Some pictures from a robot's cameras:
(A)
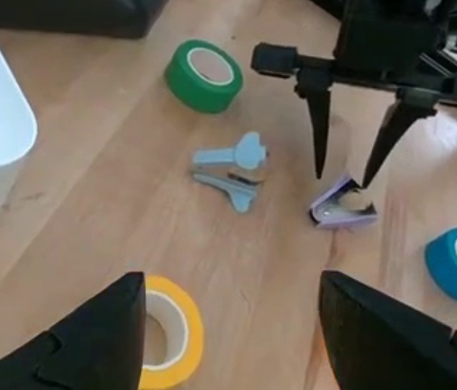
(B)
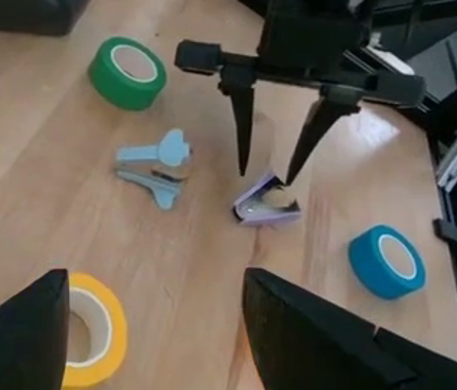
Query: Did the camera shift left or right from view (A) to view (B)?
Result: Right.
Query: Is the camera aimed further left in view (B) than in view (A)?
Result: No.
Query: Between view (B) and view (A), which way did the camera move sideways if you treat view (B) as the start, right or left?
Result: Left.
